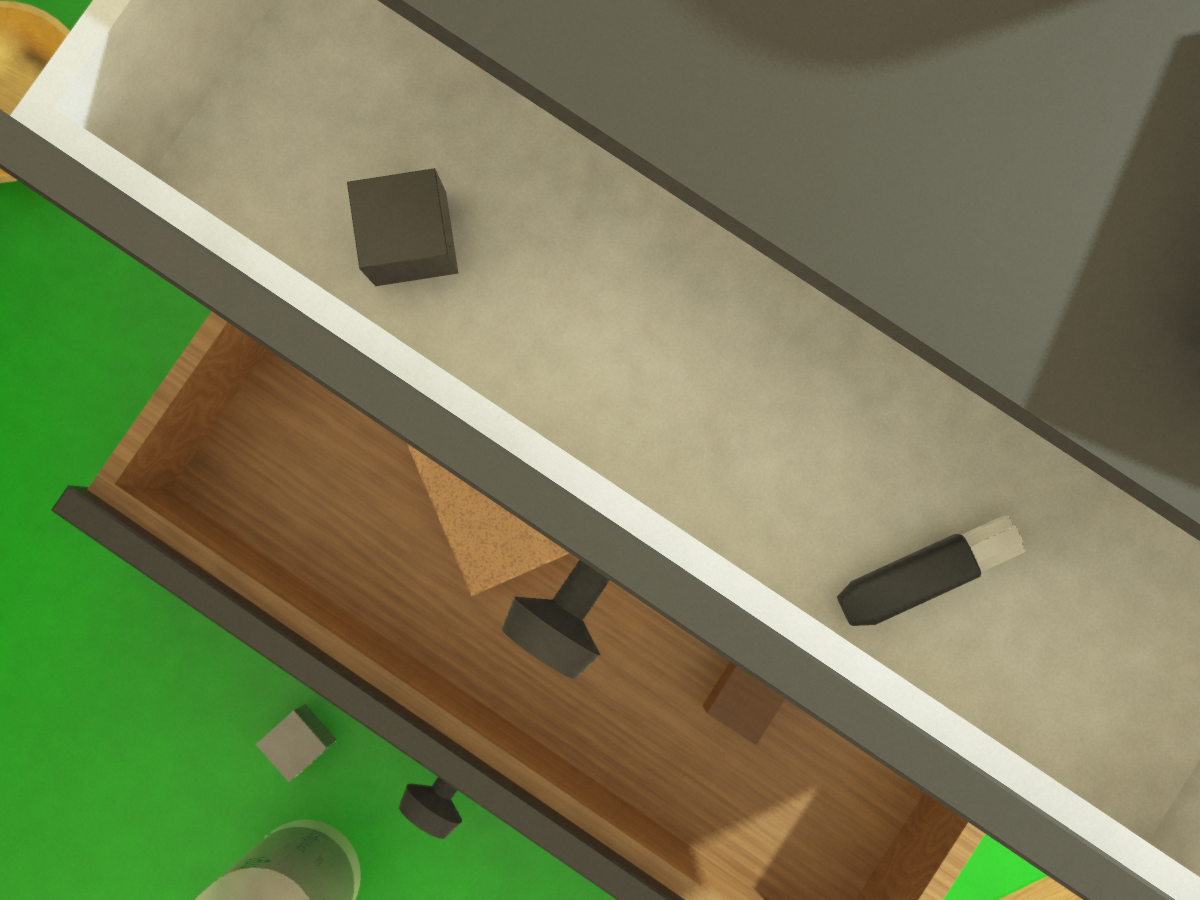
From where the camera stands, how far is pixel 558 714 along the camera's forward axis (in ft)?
1.867

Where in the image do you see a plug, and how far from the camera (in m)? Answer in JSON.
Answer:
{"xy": [929, 572], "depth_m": 0.365}

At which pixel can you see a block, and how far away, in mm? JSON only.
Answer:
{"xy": [296, 742], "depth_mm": 562}

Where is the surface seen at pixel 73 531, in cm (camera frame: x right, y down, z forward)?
(-24.8, 3.8, 59.2)

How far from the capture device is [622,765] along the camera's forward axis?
567mm

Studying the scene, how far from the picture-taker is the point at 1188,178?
11.34 inches

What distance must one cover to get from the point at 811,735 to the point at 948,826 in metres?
0.075

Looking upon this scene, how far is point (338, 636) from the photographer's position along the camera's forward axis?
20.02 inches

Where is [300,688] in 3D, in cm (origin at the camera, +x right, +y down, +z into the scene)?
(-14.0, 11.1, 58.6)

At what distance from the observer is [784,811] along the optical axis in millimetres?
566

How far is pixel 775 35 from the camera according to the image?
0.291 meters

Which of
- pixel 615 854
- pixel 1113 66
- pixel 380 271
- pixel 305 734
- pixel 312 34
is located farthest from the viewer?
pixel 305 734

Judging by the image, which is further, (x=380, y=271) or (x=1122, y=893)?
(x=380, y=271)

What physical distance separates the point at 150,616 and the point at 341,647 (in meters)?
0.134

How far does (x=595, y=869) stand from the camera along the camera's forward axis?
0.485 metres

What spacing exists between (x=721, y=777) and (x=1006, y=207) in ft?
1.140

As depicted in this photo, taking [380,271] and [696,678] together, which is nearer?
[380,271]

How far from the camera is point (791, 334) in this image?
0.382 meters

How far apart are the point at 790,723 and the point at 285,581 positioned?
9.21 inches
